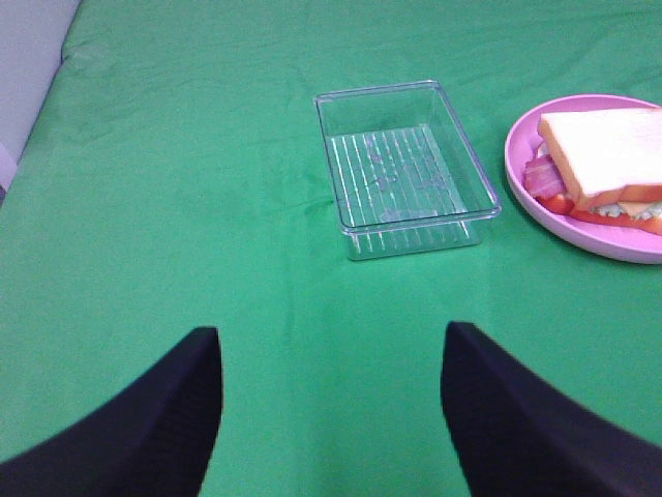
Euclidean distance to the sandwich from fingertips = 393 mm
